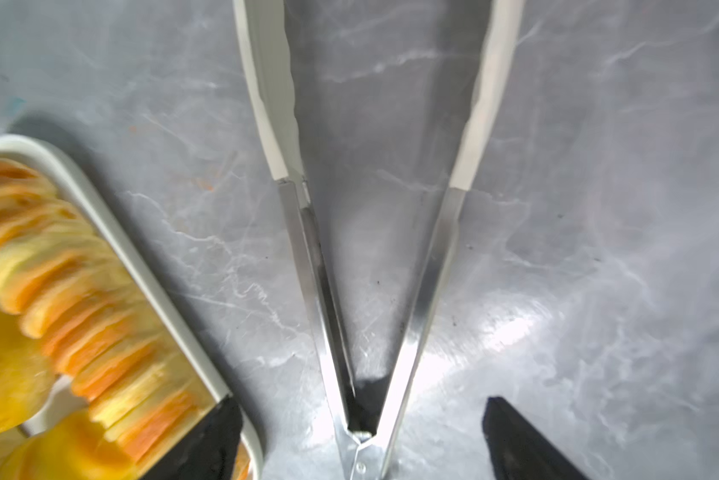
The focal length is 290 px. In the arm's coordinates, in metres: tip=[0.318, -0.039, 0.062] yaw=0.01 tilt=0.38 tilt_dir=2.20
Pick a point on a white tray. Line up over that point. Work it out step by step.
White tray: at (32, 152)
Where the gripper would land: (378, 341)
Offset right in the picture: about -0.167 m
Offset up in the picture: about 0.087 m
Picture right, in the arm's axes = (cos(yaw), sin(yaw)) = (cos(0.01), sin(0.01)) = (1.000, 0.010)
Picture up, in the arm's axes = (-sin(yaw), cos(yaw)) = (-0.010, 1.000)
Move = offset right * picture right + offset up * picture up = -0.167 * (1.000, 0.010) + 0.087 * (-0.010, 1.000) = (-0.168, 0.085) m
New position = tip + move = (0.318, -0.039) + (-0.168, 0.085) = (0.150, 0.046) m
Length of the move = sqrt((-0.168)^2 + 0.085^2) = 0.188 m
Lined up before the move (within 0.02 m)? 0.188 >= 0.02, so no
